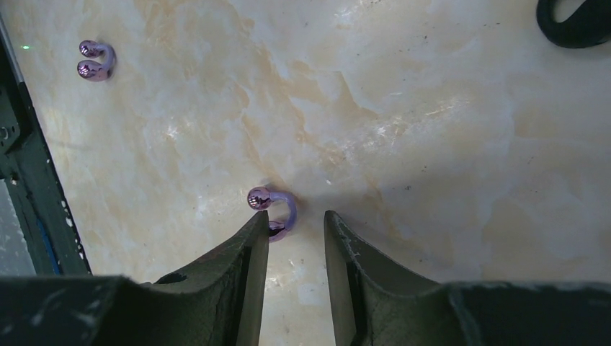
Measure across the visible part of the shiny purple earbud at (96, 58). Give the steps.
Physical span: about 2.7 cm
Edges: (94, 81), (98, 43)
Apparent span = sqrt((98 - 94)^2 + (81 - 43)^2) = 38 px
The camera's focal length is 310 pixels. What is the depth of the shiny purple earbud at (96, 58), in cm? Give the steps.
Distance from the camera = focal length * physical span / apparent span = 310 * 2.7 / 38 = 22.0 cm
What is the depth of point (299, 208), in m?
0.160
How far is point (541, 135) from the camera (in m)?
0.104
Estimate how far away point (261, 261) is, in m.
0.117
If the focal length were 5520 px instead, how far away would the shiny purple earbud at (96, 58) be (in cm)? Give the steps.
Distance from the camera = focal length * physical span / apparent span = 5520 * 2.7 / 38 = 392.2 cm
